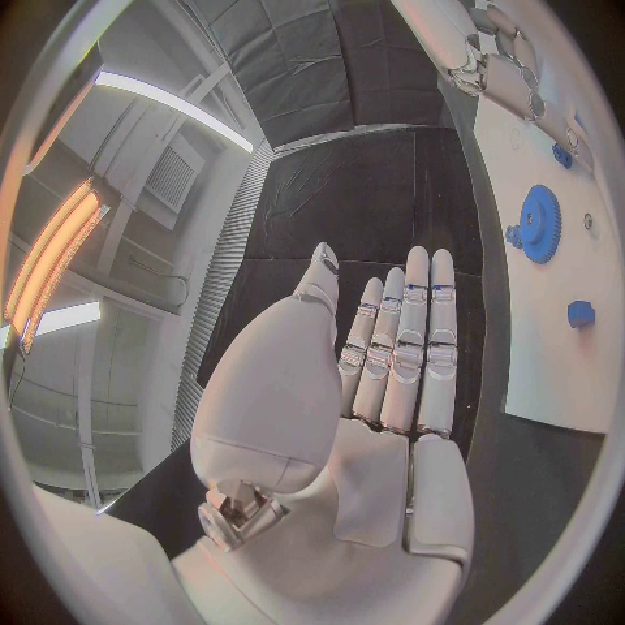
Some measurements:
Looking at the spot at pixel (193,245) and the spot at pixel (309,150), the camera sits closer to the spot at pixel (309,150).
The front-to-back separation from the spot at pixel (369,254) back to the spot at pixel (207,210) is 0.93 m.
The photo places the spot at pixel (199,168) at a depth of 1.66 m.
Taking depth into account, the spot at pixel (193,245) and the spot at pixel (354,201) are 1.75 m apart.
